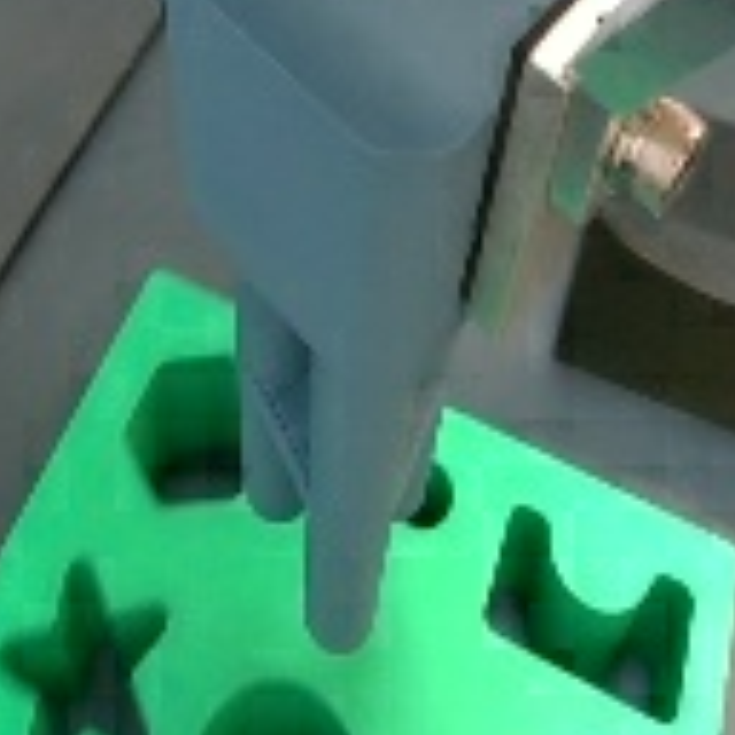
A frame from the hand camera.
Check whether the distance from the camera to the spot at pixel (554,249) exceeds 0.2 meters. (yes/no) yes
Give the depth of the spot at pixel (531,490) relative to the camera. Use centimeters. 32 centimeters
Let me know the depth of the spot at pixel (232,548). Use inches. 12 inches
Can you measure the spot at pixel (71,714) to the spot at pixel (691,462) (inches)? 10 inches
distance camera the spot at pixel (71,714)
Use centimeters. 32 centimeters
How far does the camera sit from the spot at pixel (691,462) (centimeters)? 39 centimeters
